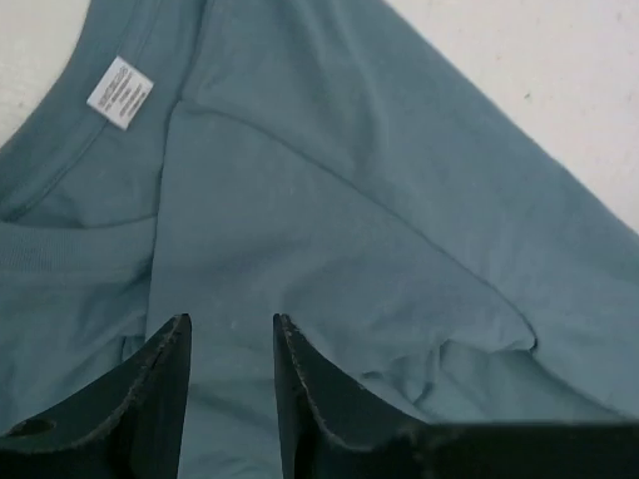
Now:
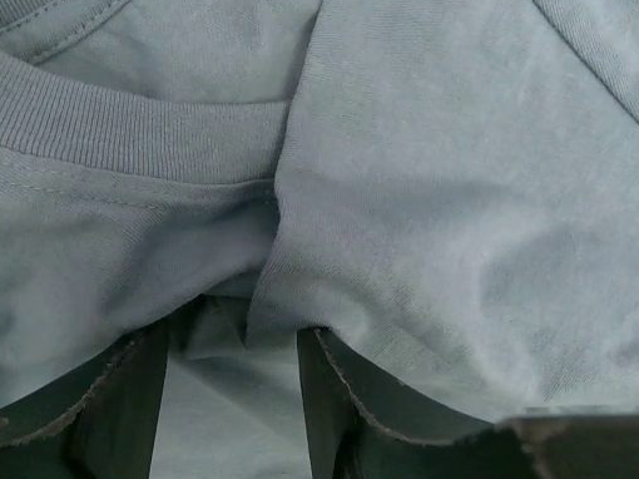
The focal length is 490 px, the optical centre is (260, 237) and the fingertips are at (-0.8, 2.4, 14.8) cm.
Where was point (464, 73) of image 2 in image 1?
[253, 185]
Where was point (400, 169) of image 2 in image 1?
[226, 243]
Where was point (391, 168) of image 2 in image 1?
[220, 243]
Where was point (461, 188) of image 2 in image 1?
[266, 247]
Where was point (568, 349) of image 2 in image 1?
[338, 330]
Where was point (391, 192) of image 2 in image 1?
[223, 256]
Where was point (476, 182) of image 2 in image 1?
[277, 241]
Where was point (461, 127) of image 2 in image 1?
[259, 213]
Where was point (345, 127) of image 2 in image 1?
[190, 224]
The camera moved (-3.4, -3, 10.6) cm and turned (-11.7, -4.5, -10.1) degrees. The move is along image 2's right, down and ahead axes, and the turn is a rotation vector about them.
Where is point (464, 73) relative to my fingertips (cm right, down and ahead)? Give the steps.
Same point in image 1: (253, 185)
Lens distortion: small
Without the rotation = (253, 185) rotated by (11.7, 4.5, 10.1) degrees = (311, 83)
Parallax in x = 311 − 464 = -153 px
Pixels from centre = 311 − 260 = 51 px
Depth = (focal length × move right − pixels from centre × move ahead) ÷ parallax = (490 × (-3.4) − 51 × 10.6) ÷ (-153) = (-1666 − 540.6) ÷ (-153) = -2206.6 ÷ (-153) = 14.4 cm
Right of the camera = (x − centre x) × depth ÷ focal length = (464 − 260) × 14.4 ÷ 490 = 6.0 cm
Down from the camera = (y − centre y) × depth ÷ focal length = (73 − 237) × 14.4 ÷ 490 = -4.8 cm
From the fingertips = (right, down, depth) − fingertips = (6.0, -4.8, 14.4) − (-0.8, 2.4, 14.8) = (6.8, -7.2, -0.4) cm
Between the fingers? no
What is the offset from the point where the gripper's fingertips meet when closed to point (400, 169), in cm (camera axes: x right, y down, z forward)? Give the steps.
Same point in image 1: (226, 243)
Lens distortion: small
Without the rotation = (226, 243) rotated by (11.7, 4.5, 10.1) degrees = (273, 140)
Parallax in x = 273 − 400 = -127 px
Pixels from centre = 273 − 260 = 13 px
Depth = (focal length × move right − pixels from centre × move ahead) ÷ parallax = (490 × (-3.4) − 13 × 10.6) ÷ (-127) = (-1666 − 137.8) ÷ (-127) = -1803.8 ÷ (-127) = 14.2 cm
Right of the camera = (x − centre x) × depth ÷ focal length = (400 − 260) × 14.2 ÷ 490 = 4.1 cm
Down from the camera = (y − centre y) × depth ÷ focal length = (169 − 237) × 14.2 ÷ 490 = -2.0 cm
From the fingertips = (right, down, depth) − fingertips = (4.1, -2.0, 14.2) − (-0.8, 2.4, 14.8) = (4.9, -4.4, -0.6) cm
Between the fingers? no
